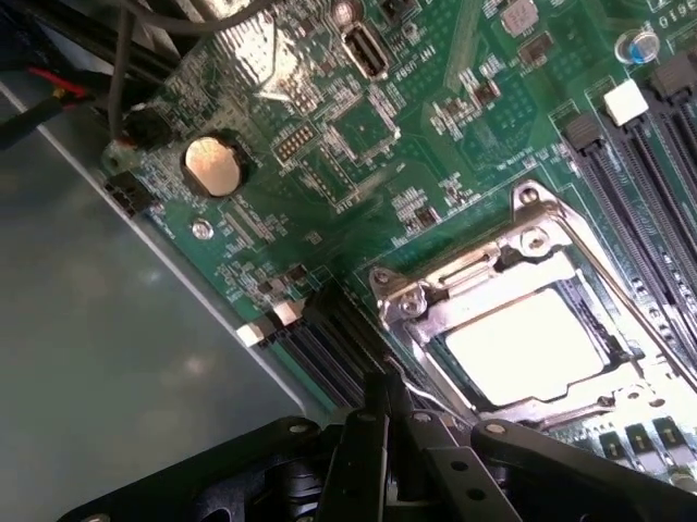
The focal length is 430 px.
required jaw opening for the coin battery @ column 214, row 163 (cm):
2
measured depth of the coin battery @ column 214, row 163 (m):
0.14
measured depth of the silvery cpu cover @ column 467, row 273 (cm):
14
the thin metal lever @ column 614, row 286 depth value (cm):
13
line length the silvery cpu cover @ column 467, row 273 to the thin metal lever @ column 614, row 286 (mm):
46
